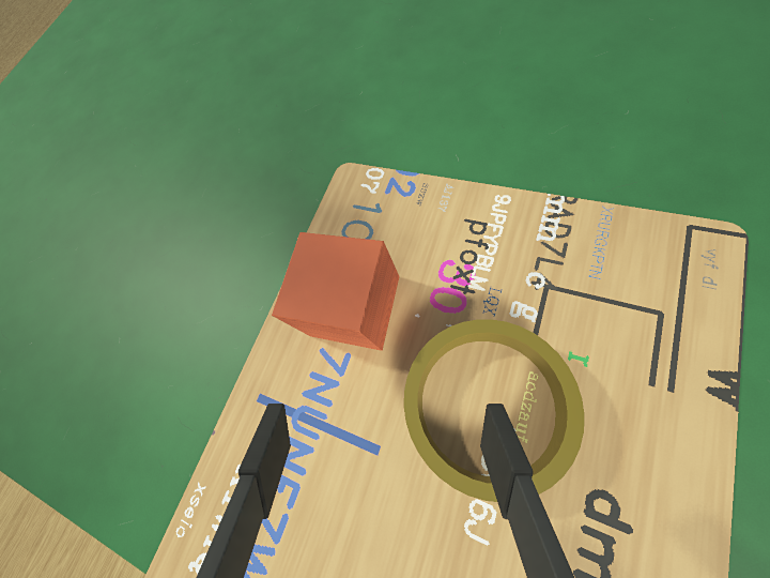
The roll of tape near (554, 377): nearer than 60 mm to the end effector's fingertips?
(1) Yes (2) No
(2)
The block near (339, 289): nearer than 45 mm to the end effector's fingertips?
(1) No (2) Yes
(1)
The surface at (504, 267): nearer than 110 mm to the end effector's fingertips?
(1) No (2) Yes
(1)
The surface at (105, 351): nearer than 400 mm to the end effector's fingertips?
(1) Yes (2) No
(1)
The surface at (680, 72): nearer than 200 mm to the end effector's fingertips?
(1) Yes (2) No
(2)
